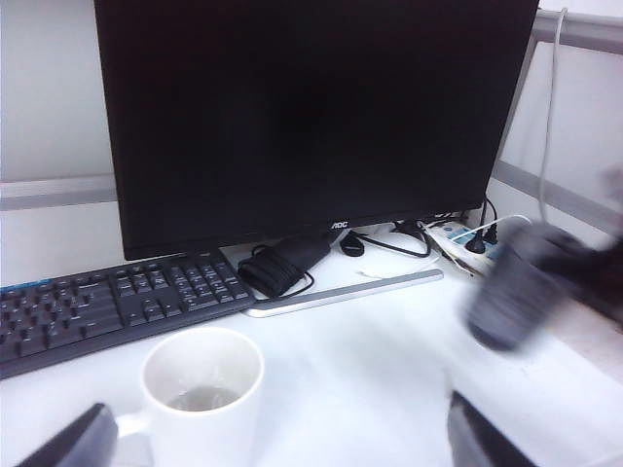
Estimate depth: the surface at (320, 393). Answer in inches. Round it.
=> 18
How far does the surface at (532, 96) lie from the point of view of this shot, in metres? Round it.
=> 0.82
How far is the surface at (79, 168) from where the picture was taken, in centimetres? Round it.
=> 60
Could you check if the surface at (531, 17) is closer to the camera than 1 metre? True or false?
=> true
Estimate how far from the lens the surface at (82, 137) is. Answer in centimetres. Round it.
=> 59
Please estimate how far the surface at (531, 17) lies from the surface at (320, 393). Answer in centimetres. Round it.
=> 54
